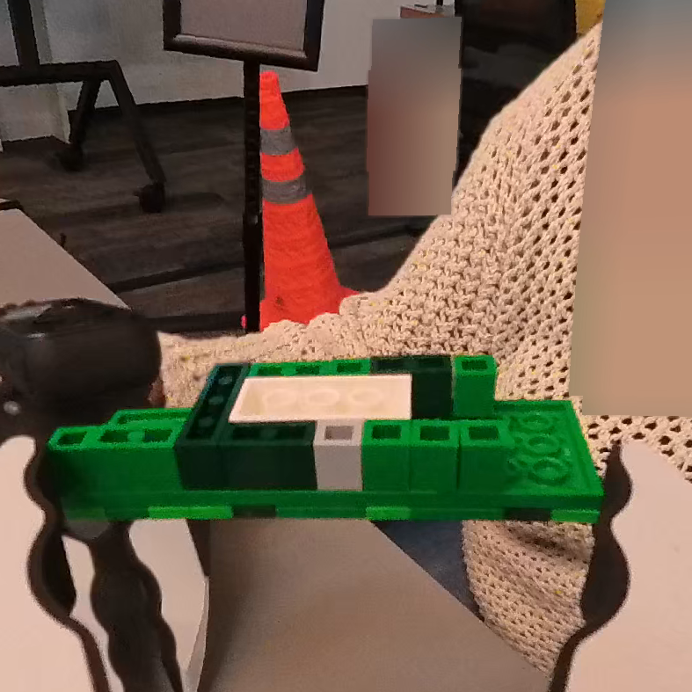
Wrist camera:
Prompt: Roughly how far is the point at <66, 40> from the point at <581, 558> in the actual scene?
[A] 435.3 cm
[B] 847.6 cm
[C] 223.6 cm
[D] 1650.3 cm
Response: [A]

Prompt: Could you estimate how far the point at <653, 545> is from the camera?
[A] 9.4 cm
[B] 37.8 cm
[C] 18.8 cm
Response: [A]

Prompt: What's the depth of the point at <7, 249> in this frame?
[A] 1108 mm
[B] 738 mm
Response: [B]

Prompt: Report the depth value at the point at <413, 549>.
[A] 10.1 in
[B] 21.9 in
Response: [B]

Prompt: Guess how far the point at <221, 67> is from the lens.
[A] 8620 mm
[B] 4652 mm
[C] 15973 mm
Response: [B]

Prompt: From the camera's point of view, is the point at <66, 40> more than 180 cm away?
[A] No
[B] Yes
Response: [B]

